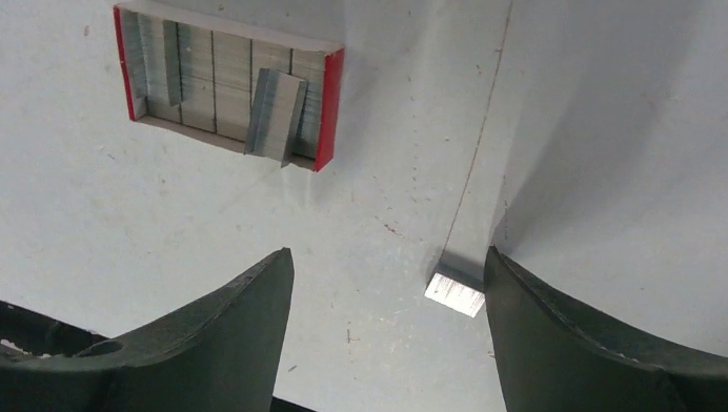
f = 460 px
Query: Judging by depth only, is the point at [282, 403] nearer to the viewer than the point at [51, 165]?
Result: no
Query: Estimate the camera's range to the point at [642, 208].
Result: approx. 125 mm
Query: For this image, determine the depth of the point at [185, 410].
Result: approx. 72 mm
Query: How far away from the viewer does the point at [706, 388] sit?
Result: approx. 43 mm
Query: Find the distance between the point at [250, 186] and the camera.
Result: approx. 167 mm
